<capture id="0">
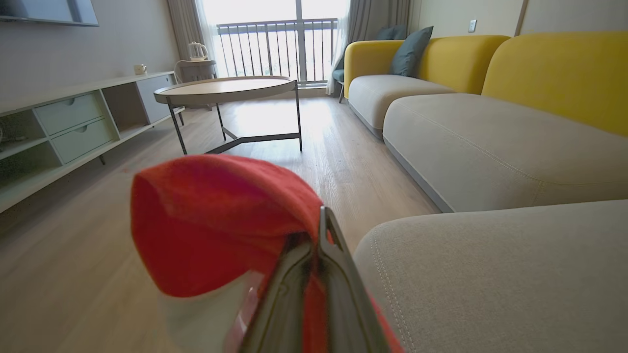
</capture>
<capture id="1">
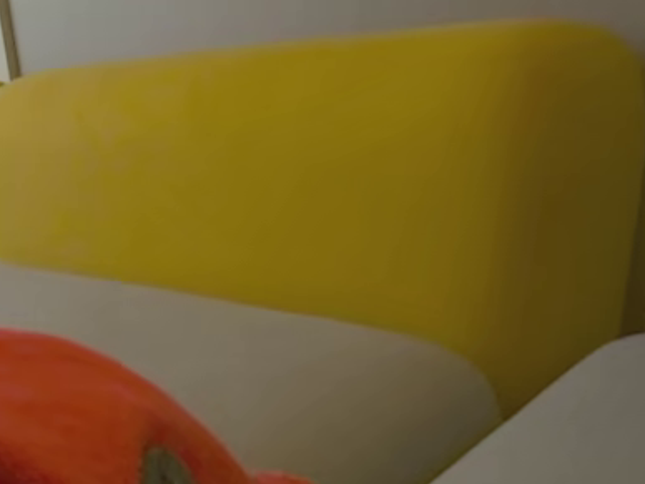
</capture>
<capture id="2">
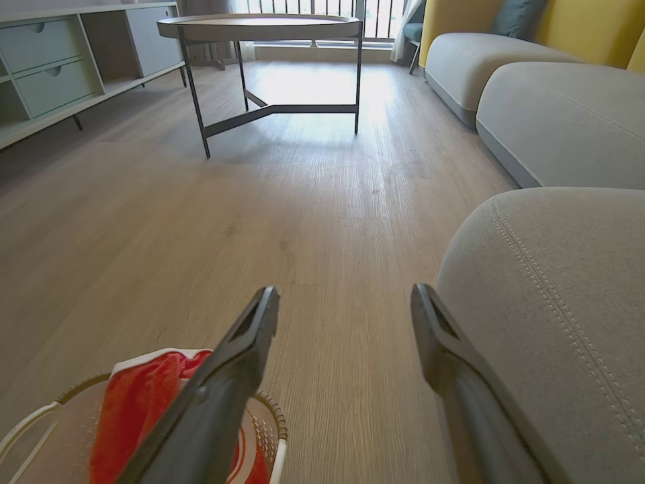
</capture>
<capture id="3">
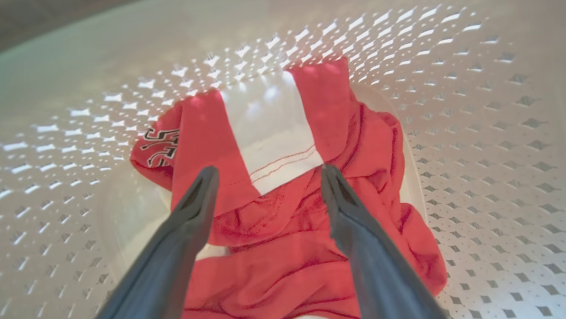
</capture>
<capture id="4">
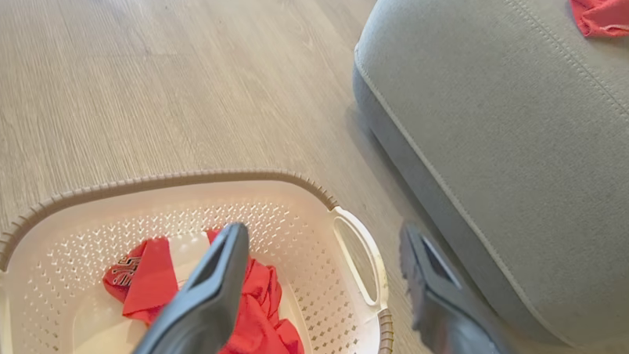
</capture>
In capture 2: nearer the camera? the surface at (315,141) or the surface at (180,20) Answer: The surface at (180,20).
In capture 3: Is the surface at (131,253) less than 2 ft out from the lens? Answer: Yes.
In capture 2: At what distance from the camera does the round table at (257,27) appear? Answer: 3.5 ft.
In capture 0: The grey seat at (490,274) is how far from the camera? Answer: 0.9 ft.
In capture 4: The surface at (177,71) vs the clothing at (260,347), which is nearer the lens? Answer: The clothing at (260,347).
